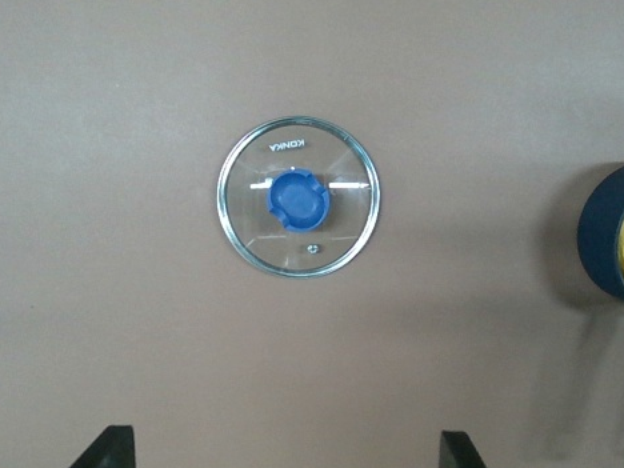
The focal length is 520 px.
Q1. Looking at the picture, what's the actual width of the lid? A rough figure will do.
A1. 7 in.

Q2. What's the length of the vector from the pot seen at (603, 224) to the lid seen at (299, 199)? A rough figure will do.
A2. 12 in.

